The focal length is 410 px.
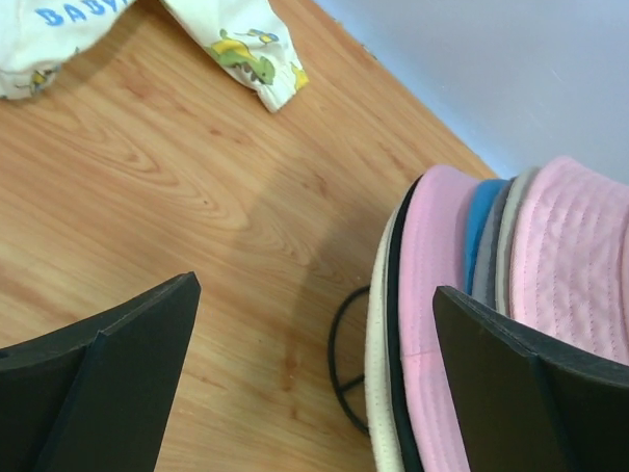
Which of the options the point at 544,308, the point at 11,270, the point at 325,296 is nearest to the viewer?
the point at 544,308

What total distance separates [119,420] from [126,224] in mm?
218

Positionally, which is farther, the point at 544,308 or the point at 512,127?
the point at 512,127

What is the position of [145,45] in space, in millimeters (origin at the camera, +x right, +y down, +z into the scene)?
(-144, -162, 344)

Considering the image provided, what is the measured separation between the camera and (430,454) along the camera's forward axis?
0.639 ft

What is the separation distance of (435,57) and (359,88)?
13.4 centimetres

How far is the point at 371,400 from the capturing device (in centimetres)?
21.4

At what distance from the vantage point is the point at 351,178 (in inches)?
17.15

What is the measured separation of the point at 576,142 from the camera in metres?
0.58

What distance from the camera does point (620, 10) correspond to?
44.5 cm

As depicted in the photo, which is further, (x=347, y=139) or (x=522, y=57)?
(x=522, y=57)

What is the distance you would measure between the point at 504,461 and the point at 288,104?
0.38 m

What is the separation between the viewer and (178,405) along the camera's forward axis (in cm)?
26.4

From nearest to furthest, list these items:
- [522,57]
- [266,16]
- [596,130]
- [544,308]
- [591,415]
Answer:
[591,415], [544,308], [266,16], [522,57], [596,130]

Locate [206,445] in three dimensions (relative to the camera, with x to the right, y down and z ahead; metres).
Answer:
(-0.071, 0.139, 0.266)

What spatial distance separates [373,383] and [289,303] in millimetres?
137

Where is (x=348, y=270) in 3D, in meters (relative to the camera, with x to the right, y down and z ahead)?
(0.033, 0.033, 0.388)

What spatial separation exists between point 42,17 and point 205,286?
19.9 centimetres

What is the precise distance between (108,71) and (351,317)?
0.29 meters

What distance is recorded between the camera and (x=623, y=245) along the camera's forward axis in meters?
0.20

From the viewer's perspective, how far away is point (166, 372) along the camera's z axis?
0.12 m

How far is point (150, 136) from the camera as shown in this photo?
1.044 ft

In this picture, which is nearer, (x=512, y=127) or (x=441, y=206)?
(x=441, y=206)
